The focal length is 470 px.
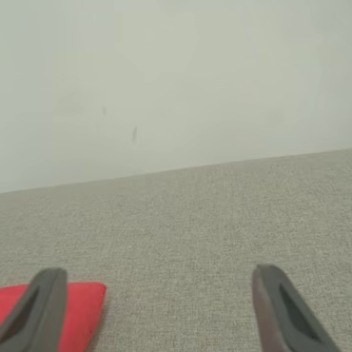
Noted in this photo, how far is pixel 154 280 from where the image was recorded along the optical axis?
280mm

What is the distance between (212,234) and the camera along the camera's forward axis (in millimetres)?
323

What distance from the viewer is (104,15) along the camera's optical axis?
1.941 feet

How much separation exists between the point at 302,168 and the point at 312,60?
0.212 metres

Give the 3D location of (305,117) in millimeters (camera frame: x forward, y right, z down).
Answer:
(606, 162, -71)

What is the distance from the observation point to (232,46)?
589mm

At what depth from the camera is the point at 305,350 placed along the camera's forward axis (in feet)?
0.259

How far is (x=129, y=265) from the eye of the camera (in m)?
0.301

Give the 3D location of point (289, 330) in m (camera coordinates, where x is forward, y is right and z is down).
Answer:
(0.085, 0.022, 0.029)

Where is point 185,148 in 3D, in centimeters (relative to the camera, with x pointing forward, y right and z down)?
(63.3, 1.4, -3.5)

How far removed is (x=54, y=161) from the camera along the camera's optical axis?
0.654 m

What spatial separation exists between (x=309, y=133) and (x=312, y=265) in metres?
0.368

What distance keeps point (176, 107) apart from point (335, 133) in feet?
0.667

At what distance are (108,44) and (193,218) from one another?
326 mm

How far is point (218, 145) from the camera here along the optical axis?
2.061 feet

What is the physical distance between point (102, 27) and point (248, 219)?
35.8 centimetres

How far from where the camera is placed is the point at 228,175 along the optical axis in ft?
1.419
